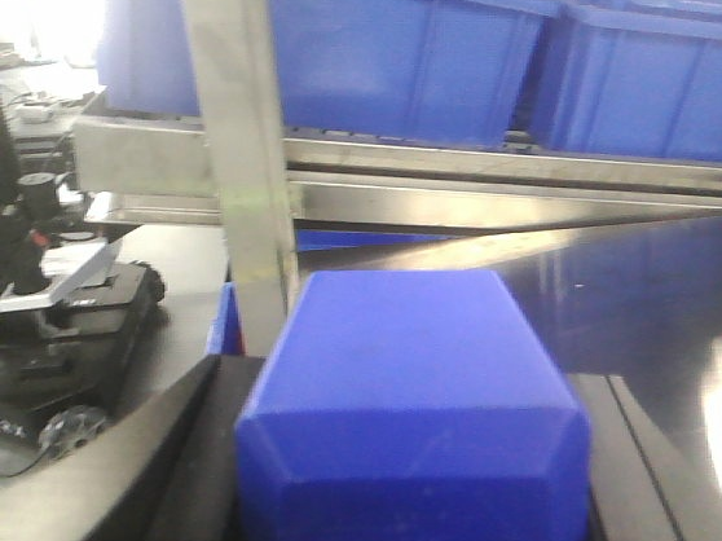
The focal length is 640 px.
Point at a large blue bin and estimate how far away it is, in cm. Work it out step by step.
Position in the image: (412, 431)
Endpoints: (237, 441), (588, 441)
Span in the image = 588 − 237 = 351 px
Actual span ≈ 4.0 cm
Depth = focal length × actual span ÷ span in the image = 640 × 4.0 ÷ 351 = 7.3 cm
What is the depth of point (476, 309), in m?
0.103
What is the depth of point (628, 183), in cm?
69.8
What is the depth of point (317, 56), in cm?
64.4
